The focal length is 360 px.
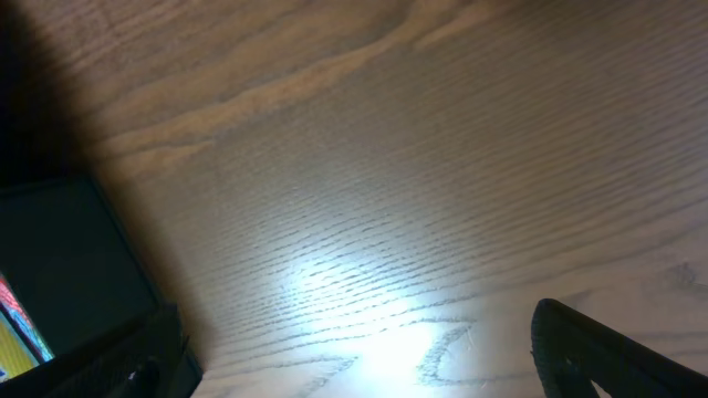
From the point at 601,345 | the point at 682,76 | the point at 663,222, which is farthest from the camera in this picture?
the point at 663,222

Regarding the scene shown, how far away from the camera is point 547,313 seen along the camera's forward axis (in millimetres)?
88

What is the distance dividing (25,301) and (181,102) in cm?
13.8

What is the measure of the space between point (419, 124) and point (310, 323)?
160mm

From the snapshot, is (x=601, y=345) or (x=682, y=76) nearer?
(x=601, y=345)

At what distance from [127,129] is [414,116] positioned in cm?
19.0

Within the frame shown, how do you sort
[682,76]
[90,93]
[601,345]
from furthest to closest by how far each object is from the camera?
[90,93] → [682,76] → [601,345]

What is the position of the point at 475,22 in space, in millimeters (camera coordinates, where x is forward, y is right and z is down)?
(197, 69, -97)

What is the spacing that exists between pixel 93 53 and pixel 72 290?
149mm

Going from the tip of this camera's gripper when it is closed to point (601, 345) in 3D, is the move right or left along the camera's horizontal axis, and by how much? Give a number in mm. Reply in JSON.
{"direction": "right", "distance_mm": 49}

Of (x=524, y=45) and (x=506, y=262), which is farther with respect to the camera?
(x=506, y=262)

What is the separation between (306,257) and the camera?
0.248 metres

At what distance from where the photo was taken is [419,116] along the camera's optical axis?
0.703 ft

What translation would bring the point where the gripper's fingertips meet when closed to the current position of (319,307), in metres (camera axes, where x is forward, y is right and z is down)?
(0.162, -0.022, 0.044)

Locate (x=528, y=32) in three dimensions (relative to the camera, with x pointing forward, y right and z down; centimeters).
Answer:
(19.5, 9.7, -9.1)

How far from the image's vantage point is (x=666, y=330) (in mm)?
228

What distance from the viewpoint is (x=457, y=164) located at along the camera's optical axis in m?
0.219

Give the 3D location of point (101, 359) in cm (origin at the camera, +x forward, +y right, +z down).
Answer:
(6.6, -4.6, 3.0)

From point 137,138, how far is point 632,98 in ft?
0.997

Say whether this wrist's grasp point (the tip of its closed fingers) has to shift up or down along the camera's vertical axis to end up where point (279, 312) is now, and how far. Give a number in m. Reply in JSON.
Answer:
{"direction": "down", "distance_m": 0.049}

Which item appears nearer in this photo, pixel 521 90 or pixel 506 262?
pixel 521 90

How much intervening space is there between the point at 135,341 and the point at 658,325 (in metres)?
0.291

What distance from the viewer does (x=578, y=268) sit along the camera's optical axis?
225mm

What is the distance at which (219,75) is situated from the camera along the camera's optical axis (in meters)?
0.223

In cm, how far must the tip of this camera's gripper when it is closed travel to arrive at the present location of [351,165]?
14.3

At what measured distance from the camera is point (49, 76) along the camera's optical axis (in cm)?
23.8

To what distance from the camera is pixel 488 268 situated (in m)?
0.233
